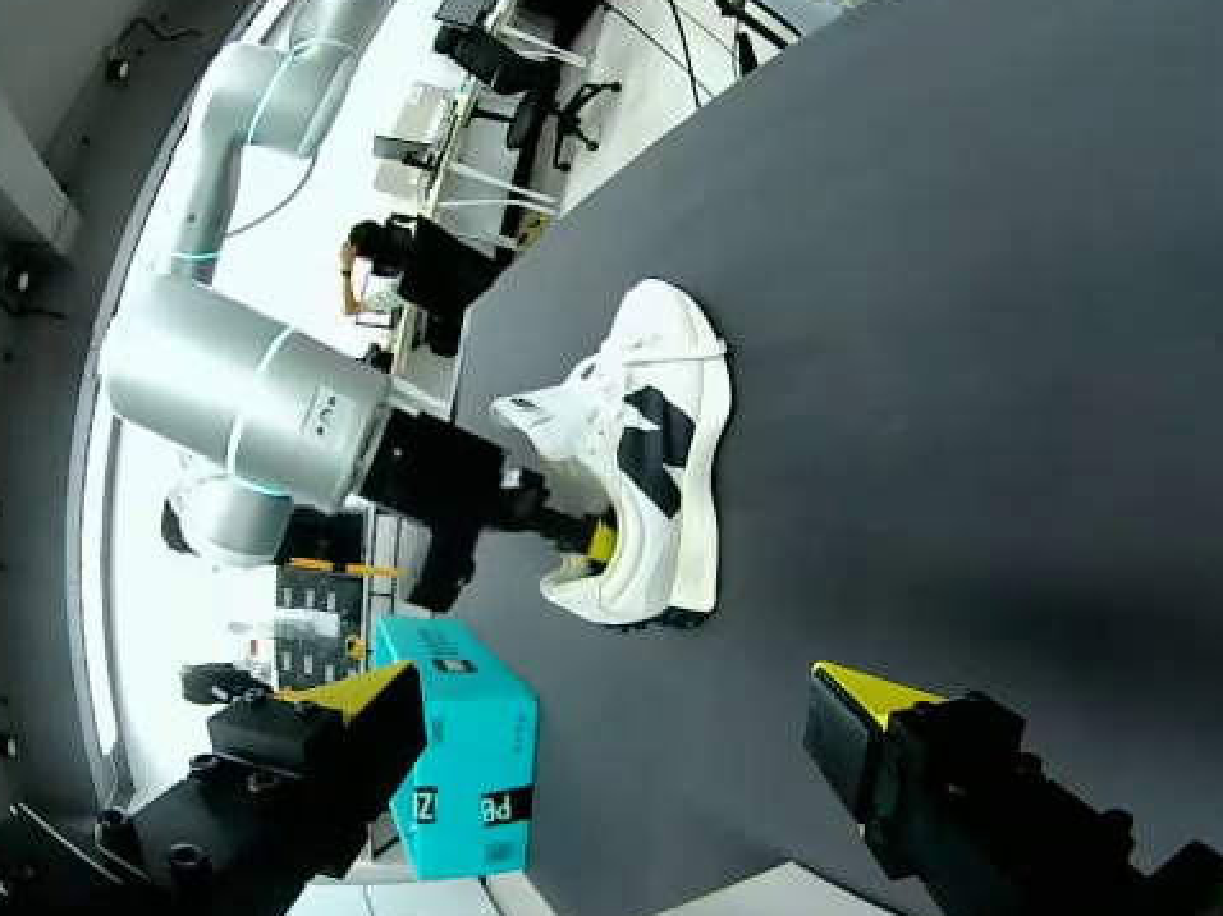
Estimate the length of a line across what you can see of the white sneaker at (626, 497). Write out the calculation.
Physical size ~ 21.5 cm
Opposite edges: (602, 344), (647, 620)
Size in the image = sqrt((647 - 602)**2 + (620 - 344)**2) = 280 px
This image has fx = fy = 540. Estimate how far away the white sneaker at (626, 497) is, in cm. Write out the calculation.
Distance from the camera = focal length * physical size / size in the image = 540 * 21.5 / 280 = 41.5 cm
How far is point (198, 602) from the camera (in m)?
2.53
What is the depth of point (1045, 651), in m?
0.19
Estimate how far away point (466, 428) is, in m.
1.05
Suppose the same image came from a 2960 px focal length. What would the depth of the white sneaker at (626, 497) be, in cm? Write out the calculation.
Distance from the camera = focal length * physical size / size in the image = 2960 * 21.5 / 280 = 227.3 cm
